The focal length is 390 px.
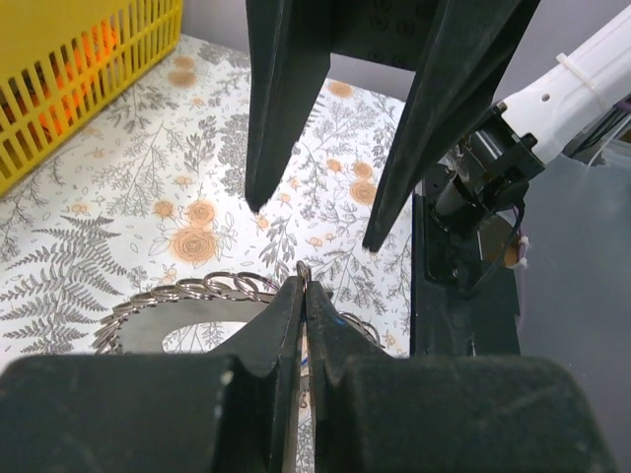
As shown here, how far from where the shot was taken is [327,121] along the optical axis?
55.9 centimetres

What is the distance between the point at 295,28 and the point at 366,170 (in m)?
0.416

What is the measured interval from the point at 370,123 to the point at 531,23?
27.7 cm

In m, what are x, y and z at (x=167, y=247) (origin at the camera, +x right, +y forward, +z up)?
(-0.141, 0.386, -0.008)

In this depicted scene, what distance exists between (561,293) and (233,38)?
2.006ft

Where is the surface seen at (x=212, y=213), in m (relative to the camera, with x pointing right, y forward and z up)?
(-0.104, 0.421, 0.029)

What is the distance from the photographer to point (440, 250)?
1.498 feet

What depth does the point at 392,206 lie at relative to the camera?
4.38 inches

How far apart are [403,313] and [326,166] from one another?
21.5cm

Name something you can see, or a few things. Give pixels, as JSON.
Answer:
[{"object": "keyring", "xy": [149, 334]}]

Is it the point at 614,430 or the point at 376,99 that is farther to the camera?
the point at 376,99

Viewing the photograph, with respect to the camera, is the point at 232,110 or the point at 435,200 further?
the point at 232,110

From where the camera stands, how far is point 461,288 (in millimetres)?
434

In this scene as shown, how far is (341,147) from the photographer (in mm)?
533

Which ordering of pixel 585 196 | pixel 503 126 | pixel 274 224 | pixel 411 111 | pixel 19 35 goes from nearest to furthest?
pixel 411 111, pixel 19 35, pixel 503 126, pixel 274 224, pixel 585 196

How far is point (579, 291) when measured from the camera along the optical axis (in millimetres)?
478

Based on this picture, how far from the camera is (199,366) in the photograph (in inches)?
1.31

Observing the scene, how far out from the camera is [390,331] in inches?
15.24
